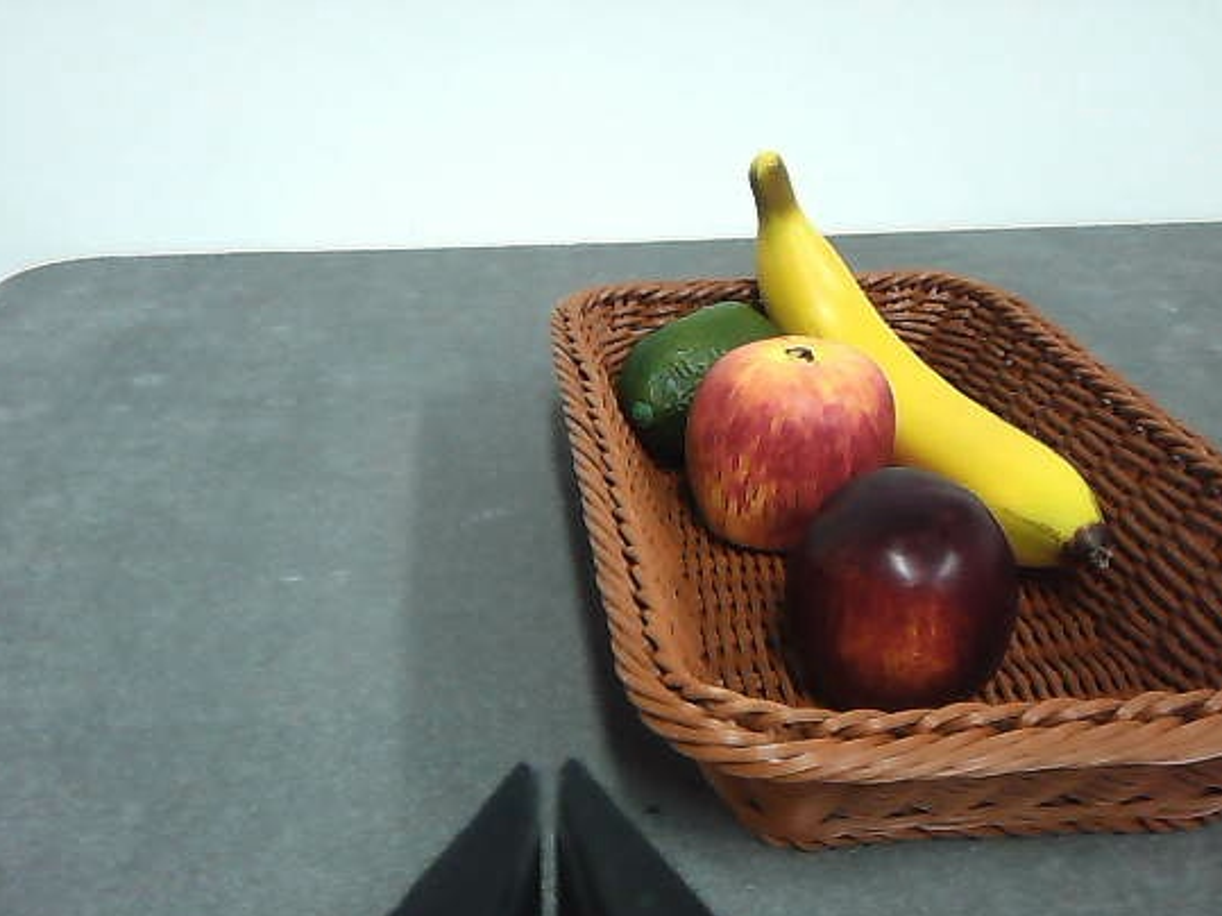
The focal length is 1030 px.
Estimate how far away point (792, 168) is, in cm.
70.2
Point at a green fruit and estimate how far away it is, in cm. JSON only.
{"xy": [690, 366], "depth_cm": 39.0}
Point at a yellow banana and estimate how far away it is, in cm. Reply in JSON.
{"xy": [919, 386], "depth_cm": 38.0}
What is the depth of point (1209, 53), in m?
0.688
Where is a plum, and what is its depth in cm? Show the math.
Position in the image: (901, 586)
Edges: (785, 588), (1019, 588)
Span in the image = 1019 - 785 = 234 px
Actual span ~ 6.2 cm
Depth = focal length * actual span / span in the image = 1030 * 6.2 / 234 = 27.3 cm
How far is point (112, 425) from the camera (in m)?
0.469
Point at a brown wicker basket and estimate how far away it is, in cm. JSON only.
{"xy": [715, 706], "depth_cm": 21.8}
